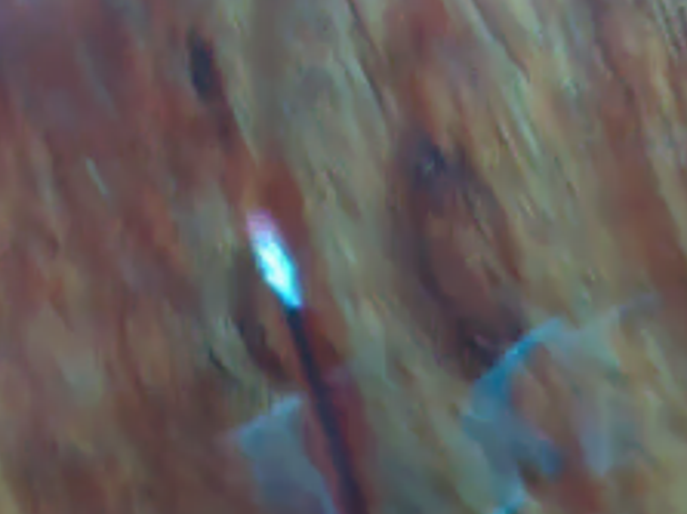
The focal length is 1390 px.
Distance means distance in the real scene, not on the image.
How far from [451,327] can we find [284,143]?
0.071 meters

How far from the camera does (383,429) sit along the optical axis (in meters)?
0.387

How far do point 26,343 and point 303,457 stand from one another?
87mm

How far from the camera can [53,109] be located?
419mm

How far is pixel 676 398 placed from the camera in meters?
0.367

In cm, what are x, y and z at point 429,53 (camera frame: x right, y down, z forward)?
(2.4, -5.7, 39.2)

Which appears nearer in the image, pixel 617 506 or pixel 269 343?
pixel 617 506

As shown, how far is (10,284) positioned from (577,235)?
164 mm

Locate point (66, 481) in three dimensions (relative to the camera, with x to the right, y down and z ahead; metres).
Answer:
(-0.078, 0.064, 0.410)

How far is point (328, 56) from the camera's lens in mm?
399

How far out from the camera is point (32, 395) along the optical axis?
414 mm

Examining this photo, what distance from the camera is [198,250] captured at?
0.404 m

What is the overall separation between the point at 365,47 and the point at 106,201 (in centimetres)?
8.6

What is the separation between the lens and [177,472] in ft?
1.318

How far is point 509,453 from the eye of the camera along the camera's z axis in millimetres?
378

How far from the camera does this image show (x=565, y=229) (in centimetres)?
37.7

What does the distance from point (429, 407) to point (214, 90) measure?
0.109 meters

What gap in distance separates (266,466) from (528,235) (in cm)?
9.8

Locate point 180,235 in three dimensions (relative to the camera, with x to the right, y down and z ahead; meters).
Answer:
(-0.046, -0.006, 0.406)
